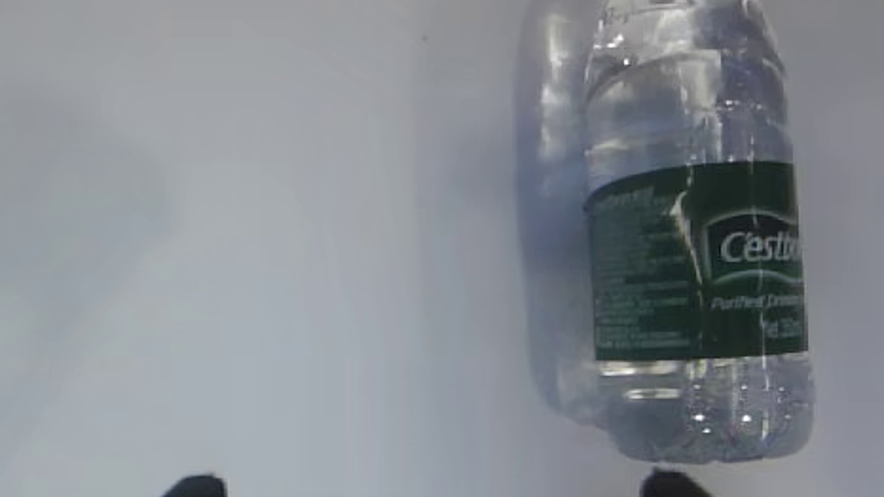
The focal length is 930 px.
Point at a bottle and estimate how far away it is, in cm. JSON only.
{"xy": [699, 289], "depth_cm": 25.6}
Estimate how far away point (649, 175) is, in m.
0.264
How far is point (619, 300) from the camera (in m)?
0.270
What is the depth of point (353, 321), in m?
0.306
